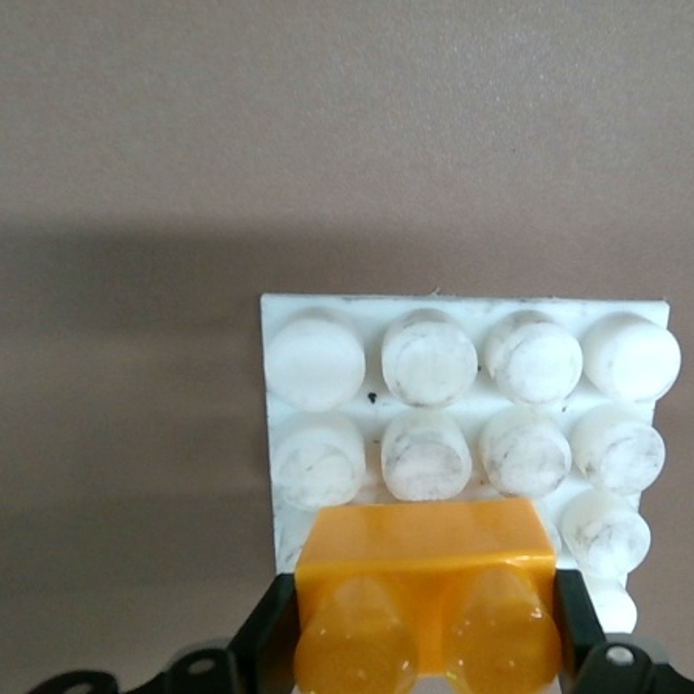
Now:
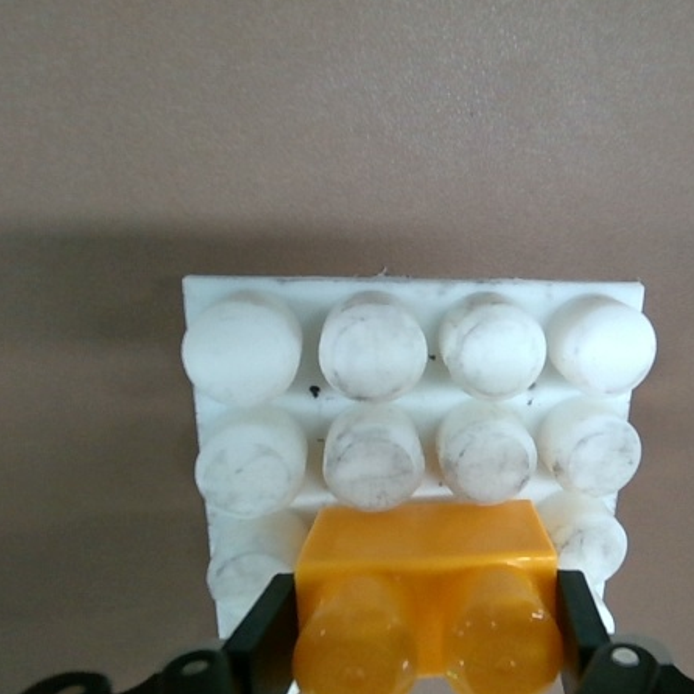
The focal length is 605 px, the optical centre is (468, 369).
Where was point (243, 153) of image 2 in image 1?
[312, 187]
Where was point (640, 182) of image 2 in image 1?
[664, 209]
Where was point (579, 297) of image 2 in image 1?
[611, 315]
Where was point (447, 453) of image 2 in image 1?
[492, 454]
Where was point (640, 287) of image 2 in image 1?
[665, 305]
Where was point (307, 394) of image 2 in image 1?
[366, 400]
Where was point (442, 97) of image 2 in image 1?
[488, 135]
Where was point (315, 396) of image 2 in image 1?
[372, 401]
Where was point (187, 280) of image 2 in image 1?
[264, 298]
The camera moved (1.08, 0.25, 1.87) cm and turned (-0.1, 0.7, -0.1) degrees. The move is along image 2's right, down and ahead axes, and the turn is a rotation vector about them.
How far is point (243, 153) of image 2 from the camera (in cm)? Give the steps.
Same point in image 1: (312, 187)
Lens distortion: small
With the camera's turn undone = (312, 187) rotated by (0.1, -0.7, 0.1) degrees = (304, 185)
Disparity in x = 304 - 243 = 61 px
Pixels from centre = 304 - 468 = -164 px
Depth = (focal length * move right - pixels from centre * move ahead) / disparity = (605 * 1.08 - (-164) * 1.87) / 61 = (653.4 - (-306.68)) / 61 = 960.08 / 61 = 15.7 cm
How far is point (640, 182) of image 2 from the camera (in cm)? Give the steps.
Same point in image 1: (664, 209)
Lens distortion: small
With the camera's turn undone = (664, 209) rotated by (0.1, -0.7, 0.1) degrees = (656, 209)
Disparity in y = 209 - 182 = 27 px
Pixels from centre = 209 - 369 = -160 px
Depth = (focal length * move down - pixels from centre * move ahead) / disparity = (605 * 0.25 - (-160) * 1.87) / 27 = (151.25 - (-299.2)) / 27 = 450.45 / 27 = 16.7 cm
